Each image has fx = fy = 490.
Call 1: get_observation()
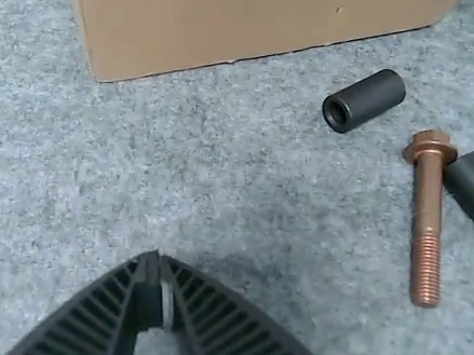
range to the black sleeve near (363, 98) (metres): 0.201
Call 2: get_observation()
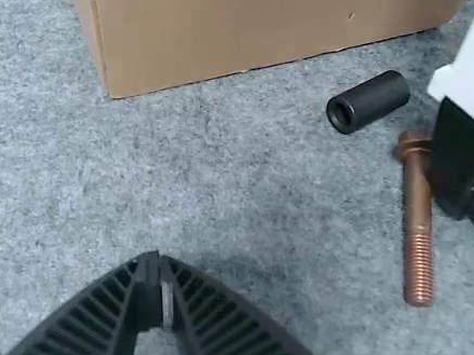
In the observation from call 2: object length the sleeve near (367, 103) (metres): 0.037
